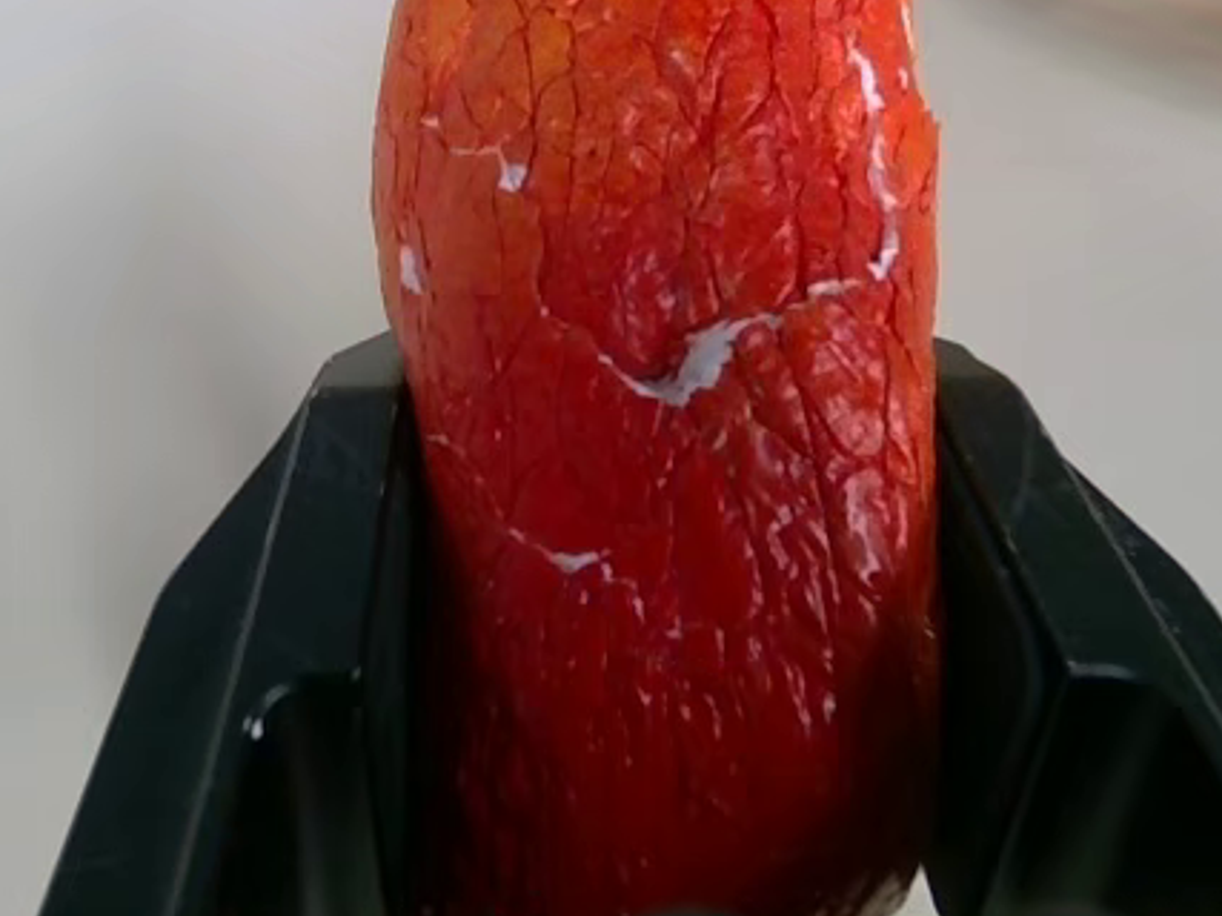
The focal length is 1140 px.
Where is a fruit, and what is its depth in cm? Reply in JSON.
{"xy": [662, 299], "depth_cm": 6.3}
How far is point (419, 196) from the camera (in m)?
0.072
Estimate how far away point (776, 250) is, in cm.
6.4
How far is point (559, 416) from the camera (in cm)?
6.4
